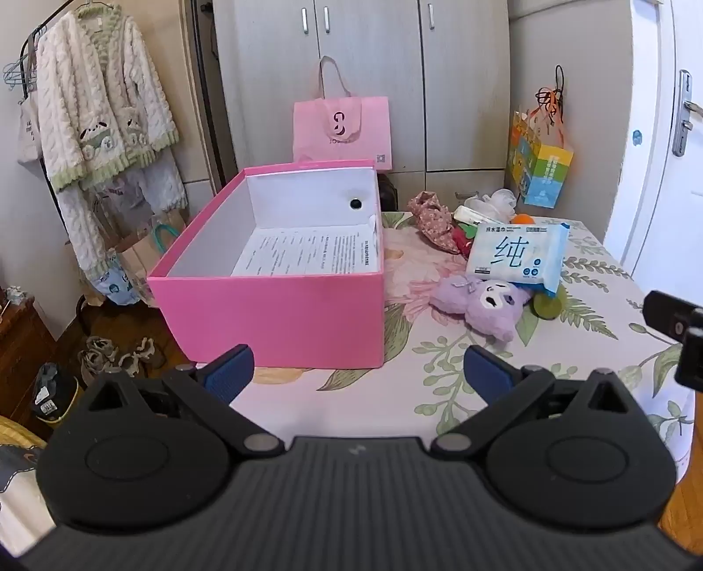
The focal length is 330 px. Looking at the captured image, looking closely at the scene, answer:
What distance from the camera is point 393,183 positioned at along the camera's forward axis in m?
1.232

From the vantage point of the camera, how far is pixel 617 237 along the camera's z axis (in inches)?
24.61

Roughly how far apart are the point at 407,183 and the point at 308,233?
2.688 feet

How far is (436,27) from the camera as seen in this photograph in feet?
2.911

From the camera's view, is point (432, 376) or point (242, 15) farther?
point (242, 15)

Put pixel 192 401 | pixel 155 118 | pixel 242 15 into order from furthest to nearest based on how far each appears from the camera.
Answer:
pixel 155 118 > pixel 242 15 > pixel 192 401

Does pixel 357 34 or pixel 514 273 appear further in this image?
pixel 357 34

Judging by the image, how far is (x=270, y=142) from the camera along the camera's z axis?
1104mm

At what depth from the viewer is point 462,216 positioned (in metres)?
0.444

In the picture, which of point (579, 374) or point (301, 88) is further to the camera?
point (301, 88)

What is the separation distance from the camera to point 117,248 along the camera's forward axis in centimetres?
108.8

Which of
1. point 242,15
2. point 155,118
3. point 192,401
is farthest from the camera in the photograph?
point 155,118

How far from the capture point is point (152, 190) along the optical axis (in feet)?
3.791

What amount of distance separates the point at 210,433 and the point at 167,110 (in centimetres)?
131.5

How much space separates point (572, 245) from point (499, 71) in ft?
2.935

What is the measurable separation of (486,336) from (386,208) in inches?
29.84

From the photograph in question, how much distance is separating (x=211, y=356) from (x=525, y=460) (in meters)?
0.317

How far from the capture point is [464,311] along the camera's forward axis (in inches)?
12.85

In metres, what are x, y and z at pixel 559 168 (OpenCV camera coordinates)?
(0.558, -0.282, 0.744)

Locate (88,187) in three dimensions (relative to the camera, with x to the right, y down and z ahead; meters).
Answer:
(-0.868, -0.271, 0.778)

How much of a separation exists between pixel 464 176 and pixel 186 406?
4.324 feet

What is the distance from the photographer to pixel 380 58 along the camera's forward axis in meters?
0.957

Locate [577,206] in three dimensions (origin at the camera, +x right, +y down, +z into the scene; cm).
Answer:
(61.3, -17.8, 74.4)
